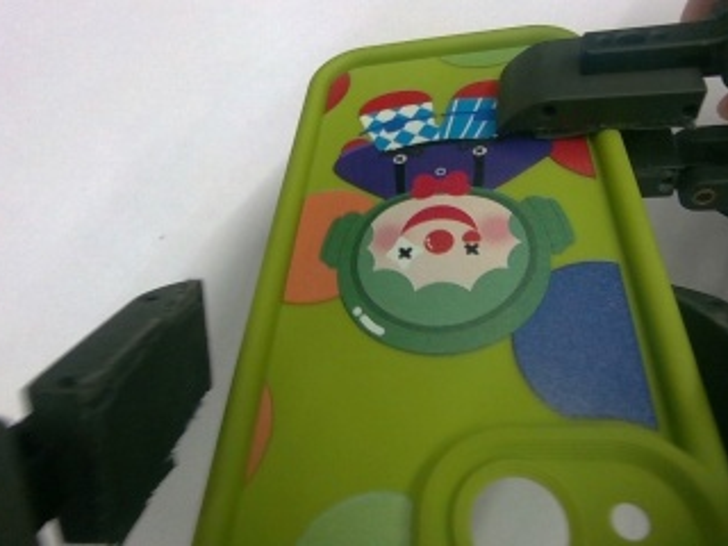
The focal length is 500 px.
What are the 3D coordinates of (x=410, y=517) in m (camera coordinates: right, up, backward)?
(0.006, -0.033, -0.067)

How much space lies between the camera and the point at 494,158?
4.37 inches

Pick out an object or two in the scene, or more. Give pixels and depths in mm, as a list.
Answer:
- phone case [442, 342]: 80 mm

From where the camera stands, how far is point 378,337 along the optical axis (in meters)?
0.084

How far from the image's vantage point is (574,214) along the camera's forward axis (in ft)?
0.286

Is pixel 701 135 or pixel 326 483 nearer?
pixel 326 483

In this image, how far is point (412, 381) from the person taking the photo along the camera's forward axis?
0.256 feet

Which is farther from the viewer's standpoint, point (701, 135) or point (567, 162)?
point (701, 135)

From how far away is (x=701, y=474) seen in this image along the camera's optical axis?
6.0 cm

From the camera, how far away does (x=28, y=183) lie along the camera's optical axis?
201 millimetres

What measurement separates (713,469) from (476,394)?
31mm

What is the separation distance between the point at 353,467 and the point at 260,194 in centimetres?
14.5

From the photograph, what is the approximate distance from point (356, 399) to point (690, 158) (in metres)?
0.103

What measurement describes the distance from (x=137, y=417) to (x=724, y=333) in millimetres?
89

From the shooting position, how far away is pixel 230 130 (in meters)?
0.213

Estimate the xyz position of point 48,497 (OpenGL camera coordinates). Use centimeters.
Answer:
(-4.1, -2.9, -6.4)

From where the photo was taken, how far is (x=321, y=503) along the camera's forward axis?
71 millimetres
